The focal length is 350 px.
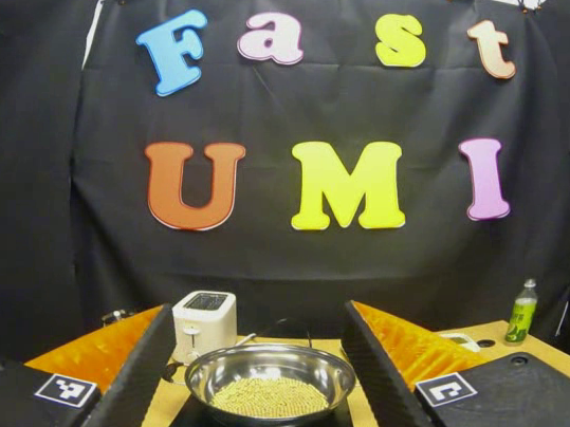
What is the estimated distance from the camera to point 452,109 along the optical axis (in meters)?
0.986

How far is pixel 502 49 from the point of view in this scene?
0.976 m

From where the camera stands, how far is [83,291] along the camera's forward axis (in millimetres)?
993

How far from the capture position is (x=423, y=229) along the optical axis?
3.230 ft

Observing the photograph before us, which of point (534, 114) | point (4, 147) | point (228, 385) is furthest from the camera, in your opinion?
point (534, 114)

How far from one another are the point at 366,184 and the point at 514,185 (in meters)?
0.538

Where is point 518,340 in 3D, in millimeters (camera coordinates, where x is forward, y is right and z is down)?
(651, 590, 398)

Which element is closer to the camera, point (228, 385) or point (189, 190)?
point (228, 385)

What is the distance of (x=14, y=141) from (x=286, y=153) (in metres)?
0.860

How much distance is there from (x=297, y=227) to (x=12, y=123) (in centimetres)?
95.7

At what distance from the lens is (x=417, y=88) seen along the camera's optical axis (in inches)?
40.13

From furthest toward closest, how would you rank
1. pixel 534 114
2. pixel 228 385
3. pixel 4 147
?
pixel 534 114, pixel 4 147, pixel 228 385

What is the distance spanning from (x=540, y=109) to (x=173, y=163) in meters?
1.335

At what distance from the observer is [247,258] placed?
1.026 meters

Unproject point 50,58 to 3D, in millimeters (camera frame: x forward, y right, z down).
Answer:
(833, -810, -569)

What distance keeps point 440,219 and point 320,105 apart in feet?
1.860

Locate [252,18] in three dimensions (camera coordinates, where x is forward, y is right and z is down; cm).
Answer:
(104.5, -11.4, -80.9)

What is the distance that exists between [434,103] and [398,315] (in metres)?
0.796

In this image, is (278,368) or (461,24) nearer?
(278,368)

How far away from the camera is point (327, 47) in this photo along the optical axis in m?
1.047

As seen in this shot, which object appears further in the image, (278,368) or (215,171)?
(215,171)

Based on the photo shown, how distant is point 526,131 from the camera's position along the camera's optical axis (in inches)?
37.35

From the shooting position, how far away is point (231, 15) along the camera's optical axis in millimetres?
1047
